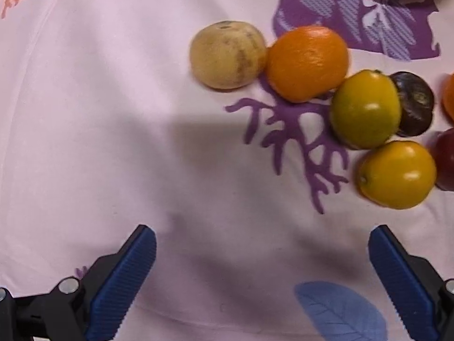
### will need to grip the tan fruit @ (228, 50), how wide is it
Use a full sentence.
To fit around the tan fruit @ (228, 50), the fingers should spread 40 mm.

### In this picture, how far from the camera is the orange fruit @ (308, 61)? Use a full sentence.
From where the picture was taken, the orange fruit @ (308, 61) is about 131 mm away.

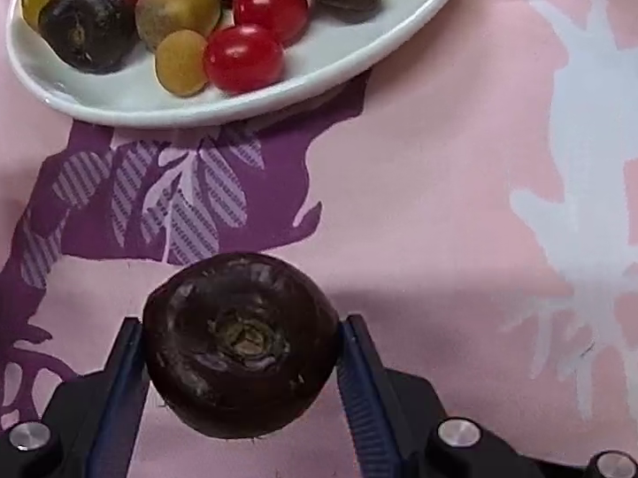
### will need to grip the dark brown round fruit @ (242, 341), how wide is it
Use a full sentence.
To fit around the dark brown round fruit @ (242, 341), the fingers should spread 41 mm.

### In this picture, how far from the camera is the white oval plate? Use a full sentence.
From where the picture was taken, the white oval plate is about 253 mm away.

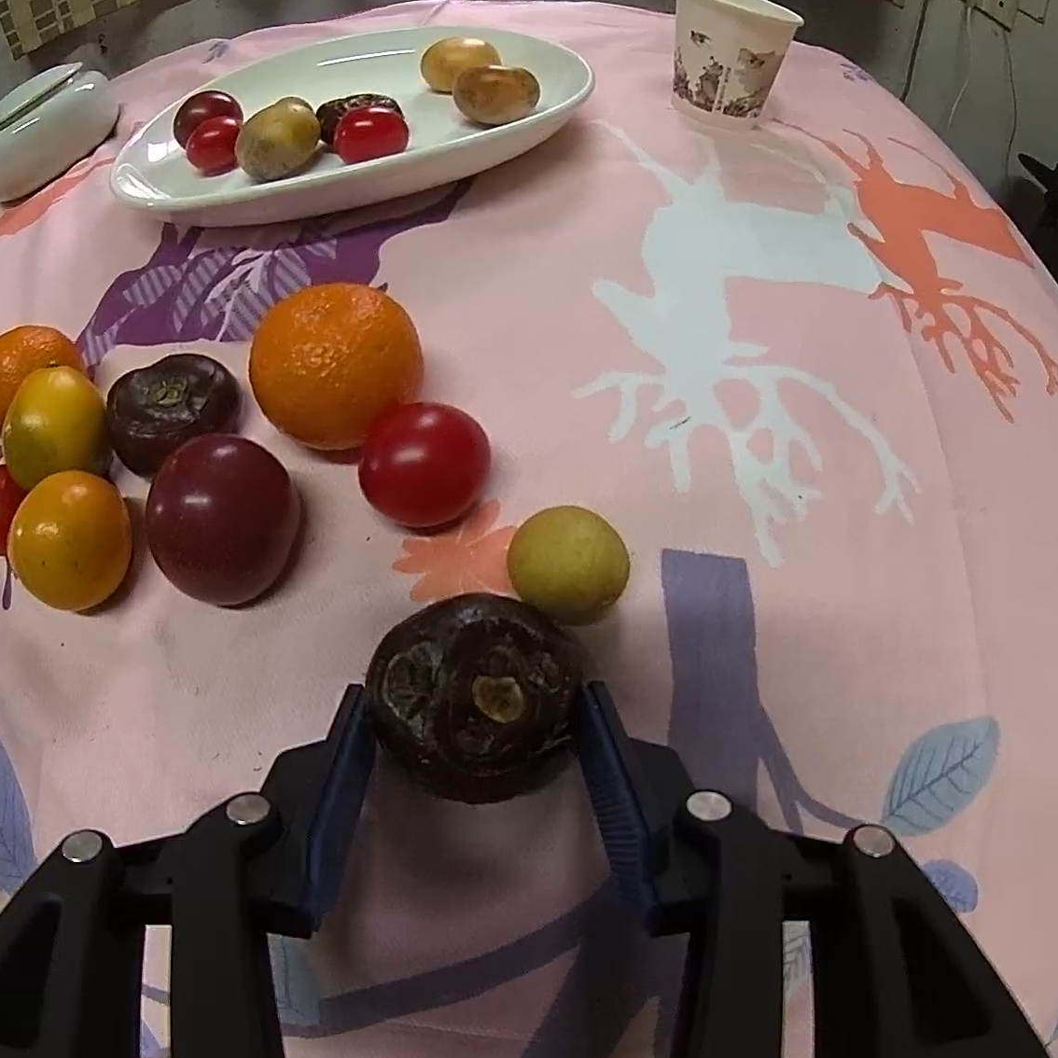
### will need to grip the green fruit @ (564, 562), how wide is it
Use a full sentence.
To fit around the green fruit @ (564, 562), the fingers should spread 26 mm.

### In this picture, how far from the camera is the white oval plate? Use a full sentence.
From where the picture was taken, the white oval plate is about 221 mm away.

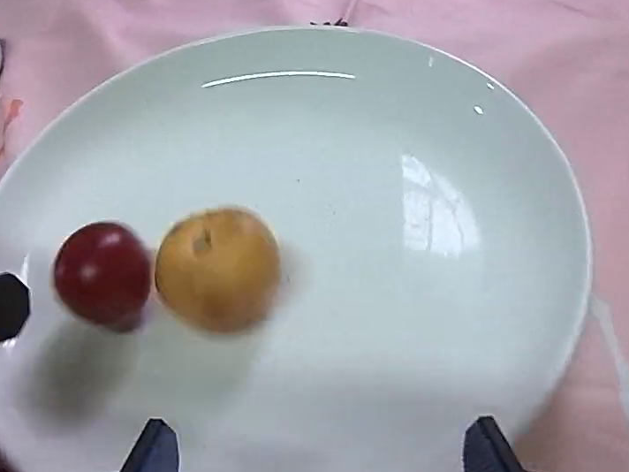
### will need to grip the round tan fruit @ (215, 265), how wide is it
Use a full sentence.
To fit around the round tan fruit @ (215, 265), the fingers should spread 45 mm.

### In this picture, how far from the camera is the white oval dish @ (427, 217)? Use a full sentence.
From where the picture was taken, the white oval dish @ (427, 217) is about 223 mm away.

